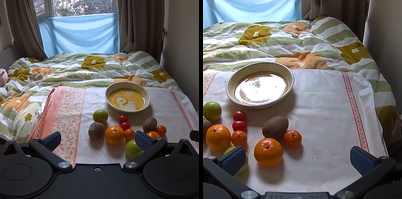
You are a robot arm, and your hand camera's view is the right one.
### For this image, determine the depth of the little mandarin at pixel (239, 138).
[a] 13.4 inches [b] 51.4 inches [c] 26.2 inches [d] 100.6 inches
a

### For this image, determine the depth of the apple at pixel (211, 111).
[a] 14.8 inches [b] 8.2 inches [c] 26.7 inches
a

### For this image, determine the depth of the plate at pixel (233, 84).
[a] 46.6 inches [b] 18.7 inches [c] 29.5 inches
b

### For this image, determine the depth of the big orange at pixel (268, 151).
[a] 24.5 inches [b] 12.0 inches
b

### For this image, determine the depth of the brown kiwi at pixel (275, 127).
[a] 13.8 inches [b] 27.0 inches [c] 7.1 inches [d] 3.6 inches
a

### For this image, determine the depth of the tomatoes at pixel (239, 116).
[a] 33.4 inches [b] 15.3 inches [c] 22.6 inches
b

